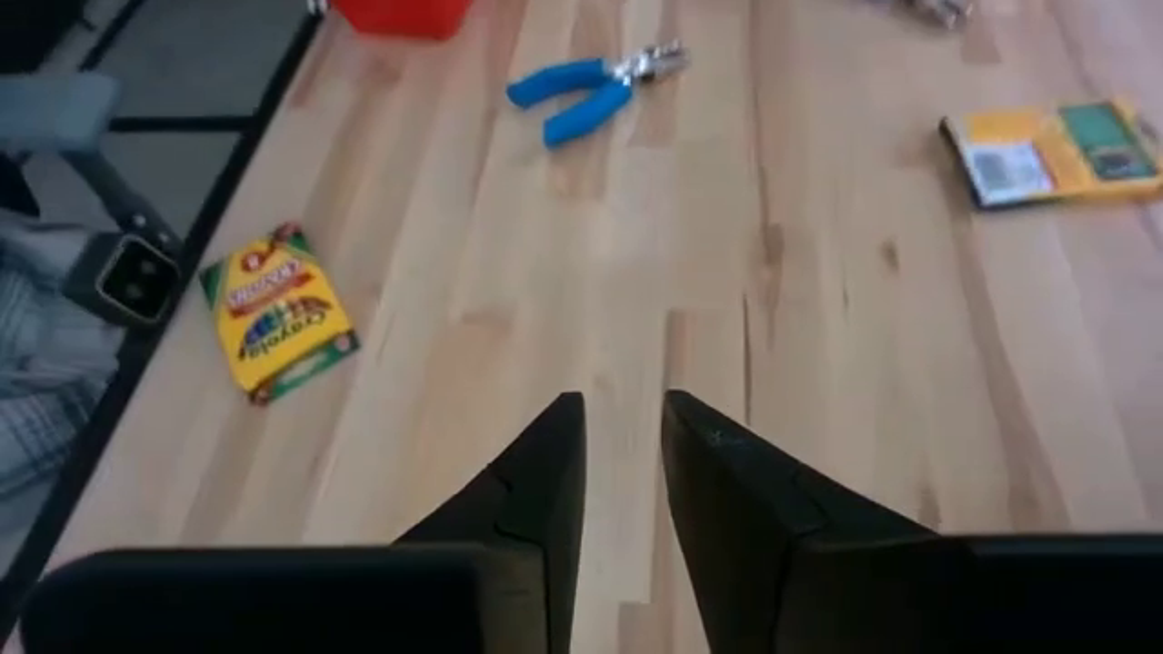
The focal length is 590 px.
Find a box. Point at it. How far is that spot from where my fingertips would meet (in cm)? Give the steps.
Where the fingertips would meet: pixel (636, 423), depth ≈ 10.9 cm
Box: pixel (280, 318), depth ≈ 36.3 cm
Ahead = object depth − fingertip depth = 36.3 − 10.9 = 25.4 cm
Right of the fingertips ≈ -19.4 cm
Down from the fingertips ≈ -2.1 cm
Straight-line distance = √(ahead² + right² + down²) = √(25.4² + (-19.4)² + (-2.1)²) = 32.0 cm
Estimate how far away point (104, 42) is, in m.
2.14
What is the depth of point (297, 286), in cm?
37.4
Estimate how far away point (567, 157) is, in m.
0.42
